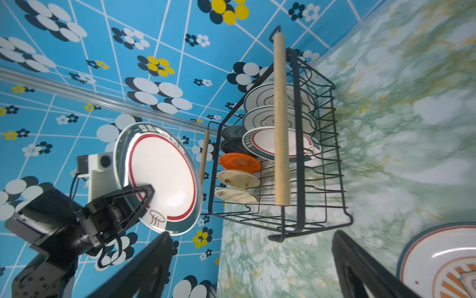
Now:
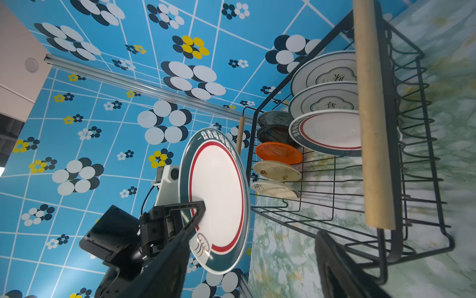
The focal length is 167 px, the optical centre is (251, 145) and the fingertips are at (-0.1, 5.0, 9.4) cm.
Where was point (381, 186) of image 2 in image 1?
[281, 178]
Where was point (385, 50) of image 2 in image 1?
[297, 83]
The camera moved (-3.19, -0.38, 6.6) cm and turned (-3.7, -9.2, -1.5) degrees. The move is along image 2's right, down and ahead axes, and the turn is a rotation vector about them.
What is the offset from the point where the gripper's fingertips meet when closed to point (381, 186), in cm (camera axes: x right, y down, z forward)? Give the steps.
In image 1: (281, 178)
Lens distortion: small
Corrected for the turn = (281, 178) rotated by (3.7, 9.2, 1.5) degrees = (308, 169)
Parallax in x = 308 − 381 = -73 px
Pixels from centre = 308 − 251 = 57 px
Depth = (focal length × move right − pixels from centre × move ahead) ÷ parallax = (167 × (-3.19) − 57 × 6.6) ÷ (-73) = (-532.73 − 376.2) ÷ (-73) = -908.93 ÷ (-73) = 12.5 cm
Right of the camera = (x − centre x) × depth ÷ focal length = (381 − 251) × 12.5 ÷ 167 = 9.7 cm
Down from the camera = (y − centre y) × depth ÷ focal length = (186 − 145) × 12.5 ÷ 167 = 3.1 cm
Offset = (right, down, depth) − fingertips = (9.7, 3.1, 12.5) − (-0.1, 5.0, 9.4) = (9.8, -1.9, 3.1) cm
Between the fingers? no
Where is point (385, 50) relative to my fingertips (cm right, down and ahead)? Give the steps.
In image 1: (297, 83)
Lens distortion: small
Corrected for the turn = (297, 83) rotated by (3.7, 9.2, 1.5) degrees = (331, 68)
Parallax in x = 331 − 385 = -54 px
Pixels from centre = 331 − 251 = 80 px
Depth = (focal length × move right − pixels from centre × move ahead) ÷ parallax = (167 × (-3.19) − 80 × 6.6) ÷ (-54) = (-532.73 − 528) ÷ (-54) = -1060.73 ÷ (-54) = 19.6 cm
Right of the camera ≈ 15.8 cm
Down from the camera ≈ -10.5 cm
Offset = (right, down, depth) − fingertips = (15.8, -10.5, 19.6) − (-0.1, 5.0, 9.4) = (15.9, -15.5, 10.2) cm
Between the fingers? no
